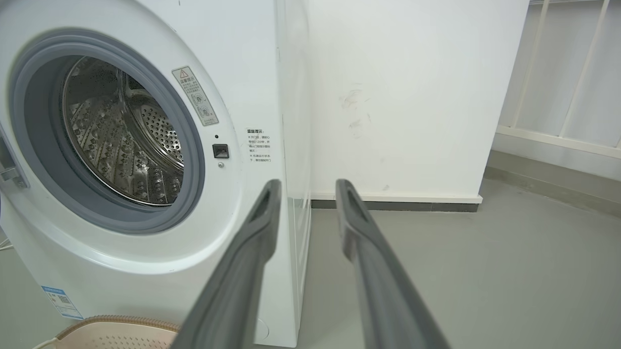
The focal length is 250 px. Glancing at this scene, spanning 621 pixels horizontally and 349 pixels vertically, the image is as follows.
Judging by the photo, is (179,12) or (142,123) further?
(142,123)

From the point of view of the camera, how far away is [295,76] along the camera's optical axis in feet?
1.380

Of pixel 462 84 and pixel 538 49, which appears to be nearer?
pixel 462 84

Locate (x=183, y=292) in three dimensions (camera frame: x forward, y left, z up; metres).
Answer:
(0.487, 0.252, -0.235)

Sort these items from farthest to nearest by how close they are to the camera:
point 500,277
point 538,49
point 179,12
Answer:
point 538,49
point 500,277
point 179,12

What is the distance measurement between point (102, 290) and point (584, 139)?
192.4 centimetres

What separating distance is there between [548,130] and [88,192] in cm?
182.6

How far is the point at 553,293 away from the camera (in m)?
0.671

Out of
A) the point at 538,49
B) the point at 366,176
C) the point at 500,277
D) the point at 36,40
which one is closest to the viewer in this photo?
the point at 36,40

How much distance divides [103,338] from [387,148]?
97.7cm

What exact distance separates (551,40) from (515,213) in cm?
83.8

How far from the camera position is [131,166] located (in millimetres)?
727

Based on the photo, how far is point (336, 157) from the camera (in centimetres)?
101.0

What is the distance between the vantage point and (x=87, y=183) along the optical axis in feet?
1.615

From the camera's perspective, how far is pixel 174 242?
0.459 meters

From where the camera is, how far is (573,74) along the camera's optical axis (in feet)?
3.590

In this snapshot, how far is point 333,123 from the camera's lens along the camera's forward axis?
3.135 ft

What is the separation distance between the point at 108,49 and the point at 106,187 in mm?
332

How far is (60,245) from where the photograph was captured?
0.461 metres

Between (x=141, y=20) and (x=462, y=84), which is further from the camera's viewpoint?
(x=462, y=84)

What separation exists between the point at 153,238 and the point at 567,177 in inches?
67.39

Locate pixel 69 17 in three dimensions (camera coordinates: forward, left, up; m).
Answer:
(0.302, 0.318, 0.207)

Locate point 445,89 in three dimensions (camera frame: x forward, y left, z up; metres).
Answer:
(0.864, -0.469, 0.298)
